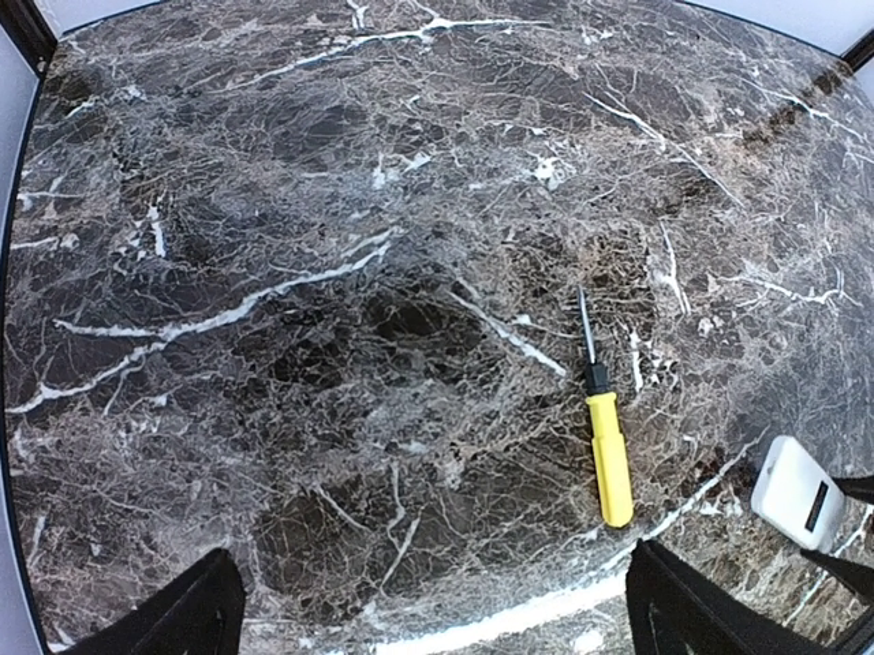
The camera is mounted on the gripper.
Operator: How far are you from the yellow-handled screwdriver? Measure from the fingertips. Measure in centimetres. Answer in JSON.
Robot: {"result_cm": 19.2}
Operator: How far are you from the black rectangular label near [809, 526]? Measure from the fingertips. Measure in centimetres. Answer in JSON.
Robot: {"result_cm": 31.6}
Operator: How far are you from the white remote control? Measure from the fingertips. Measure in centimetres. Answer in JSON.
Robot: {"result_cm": 28.7}
